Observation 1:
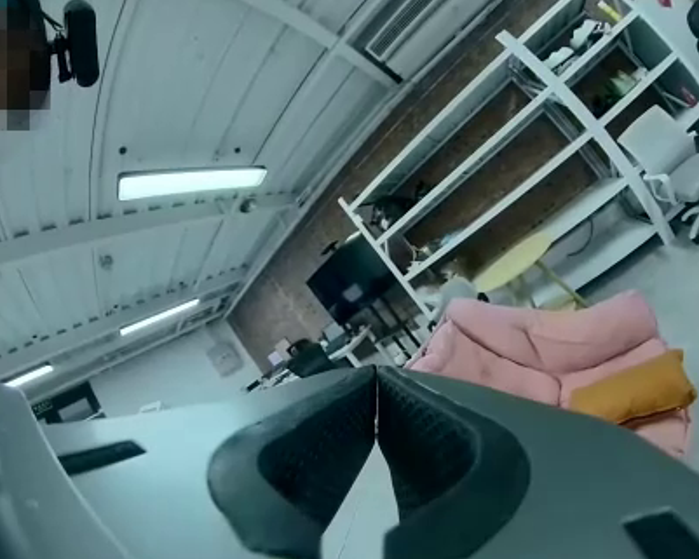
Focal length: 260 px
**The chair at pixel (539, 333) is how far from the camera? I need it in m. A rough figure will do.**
Approximately 0.8 m.

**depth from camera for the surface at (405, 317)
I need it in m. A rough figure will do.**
Approximately 3.4 m.

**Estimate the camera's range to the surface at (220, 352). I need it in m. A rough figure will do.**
Approximately 5.9 m.

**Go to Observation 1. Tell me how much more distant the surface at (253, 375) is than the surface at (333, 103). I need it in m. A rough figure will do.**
Approximately 3.6 m.

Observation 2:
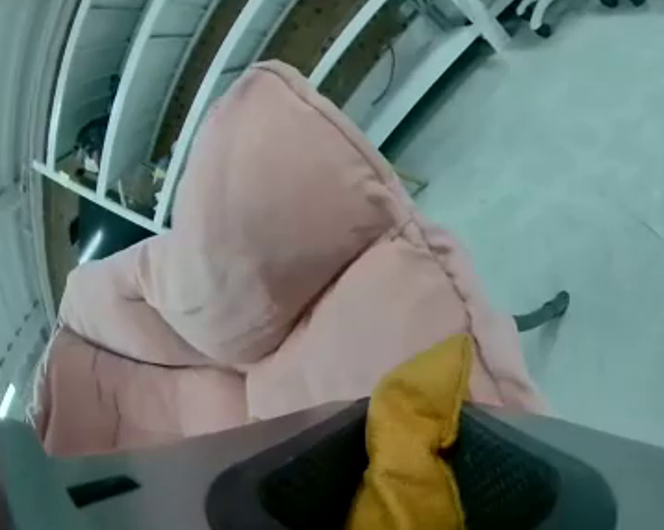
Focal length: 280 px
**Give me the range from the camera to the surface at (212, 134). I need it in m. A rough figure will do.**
Approximately 0.2 m.

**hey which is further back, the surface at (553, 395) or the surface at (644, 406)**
The surface at (553, 395).

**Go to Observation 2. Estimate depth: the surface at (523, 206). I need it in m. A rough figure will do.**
Approximately 0.6 m.

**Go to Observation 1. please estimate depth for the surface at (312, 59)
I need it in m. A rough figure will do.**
Approximately 1.8 m.

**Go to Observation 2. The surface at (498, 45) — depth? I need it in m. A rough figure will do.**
Approximately 1.0 m.

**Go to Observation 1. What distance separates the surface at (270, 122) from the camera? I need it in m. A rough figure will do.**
Approximately 2.2 m.

